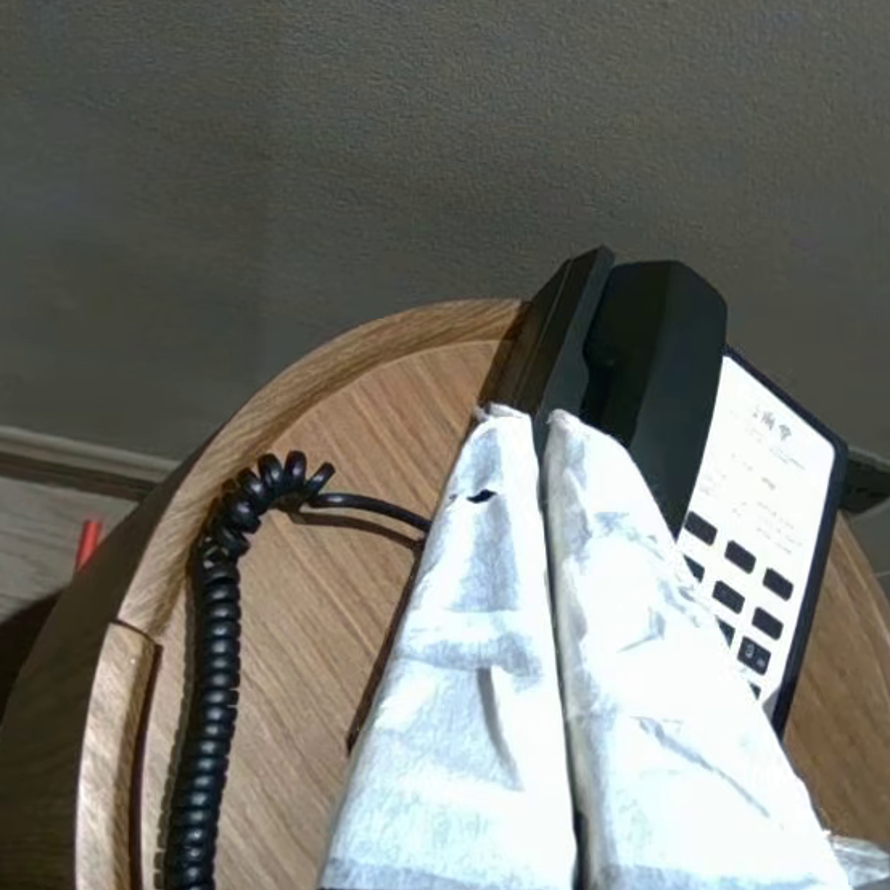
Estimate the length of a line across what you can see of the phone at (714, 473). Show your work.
True size ~ 16.4 cm
Edges: (548, 280), (816, 591)
Apparent size = sqrt((816 - 548)**2 + (591 - 280)**2) = 411 px
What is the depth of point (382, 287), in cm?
62.0
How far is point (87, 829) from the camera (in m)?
0.298
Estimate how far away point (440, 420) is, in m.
0.409
